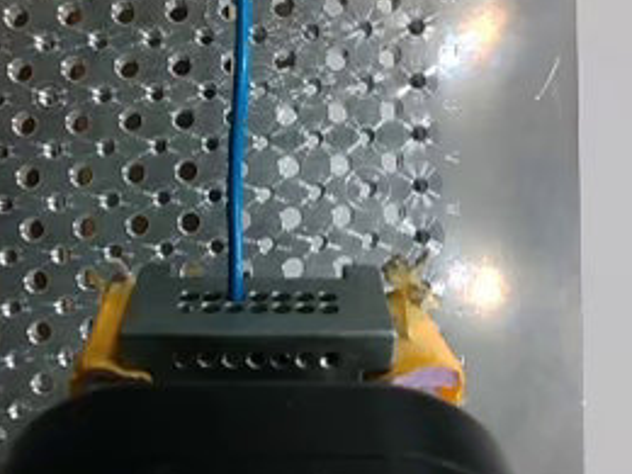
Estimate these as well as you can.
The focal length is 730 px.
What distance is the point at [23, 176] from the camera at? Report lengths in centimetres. 28 cm
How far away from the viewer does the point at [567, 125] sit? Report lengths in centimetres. 31 cm
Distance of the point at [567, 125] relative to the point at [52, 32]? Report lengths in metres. 0.21 m
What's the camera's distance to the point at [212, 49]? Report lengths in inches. 11 in
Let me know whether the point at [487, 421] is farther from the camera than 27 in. no
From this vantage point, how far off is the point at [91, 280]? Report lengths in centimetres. 26 cm
